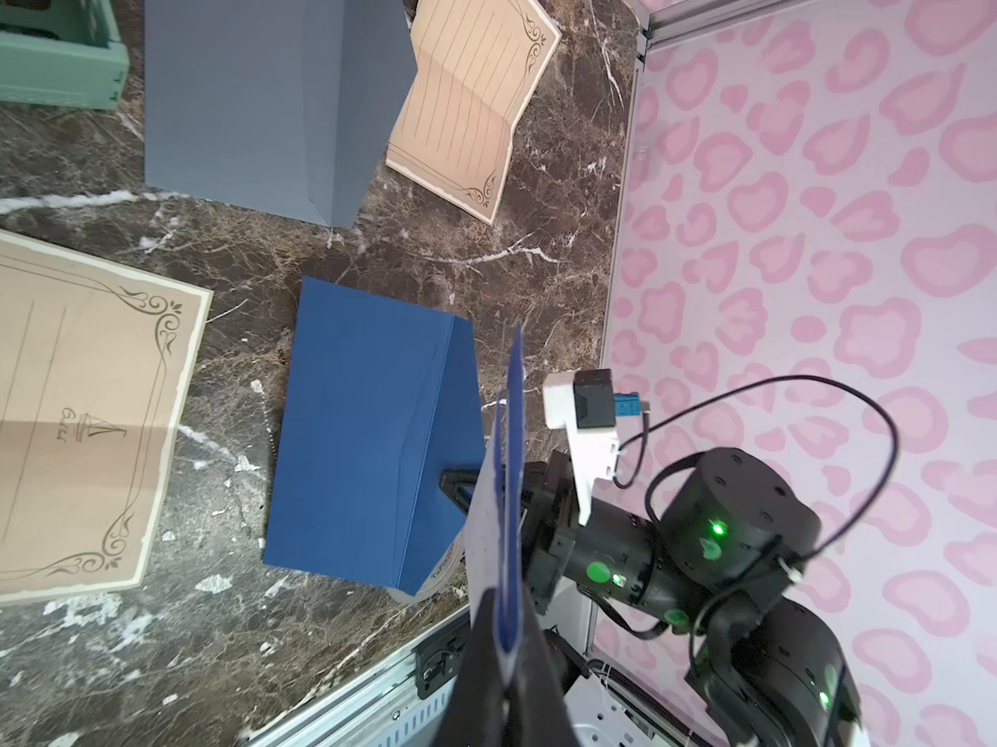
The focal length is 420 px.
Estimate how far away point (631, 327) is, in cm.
71.1
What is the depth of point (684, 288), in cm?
64.1
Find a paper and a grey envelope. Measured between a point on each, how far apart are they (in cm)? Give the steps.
Paper: pixel (62, 338), depth ≈ 23.4 cm
Grey envelope: pixel (278, 81), depth ≈ 28.0 cm
Offset across the image ≈ 19.1 cm
Depth offset = 28.0 - 23.4 = 4.6 cm
Total distance = √(offset across the image² + depth offset²) = √(19.1² + 4.6²) = 19.6 cm
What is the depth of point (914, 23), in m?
0.437
